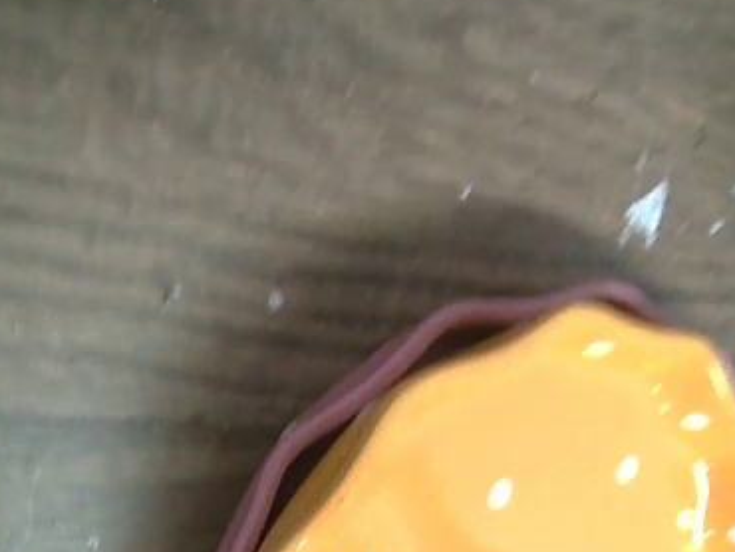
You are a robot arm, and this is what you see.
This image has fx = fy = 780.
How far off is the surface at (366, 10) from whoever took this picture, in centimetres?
I'd estimate 19.0 centimetres.
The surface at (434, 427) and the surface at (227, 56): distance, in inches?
It's about 3.8 inches.
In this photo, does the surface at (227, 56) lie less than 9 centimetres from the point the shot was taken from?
nope
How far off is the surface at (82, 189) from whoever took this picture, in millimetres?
165 millimetres from the camera.
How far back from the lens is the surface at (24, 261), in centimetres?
Its depth is about 16.1 centimetres.
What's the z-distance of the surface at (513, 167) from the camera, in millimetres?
218 millimetres.
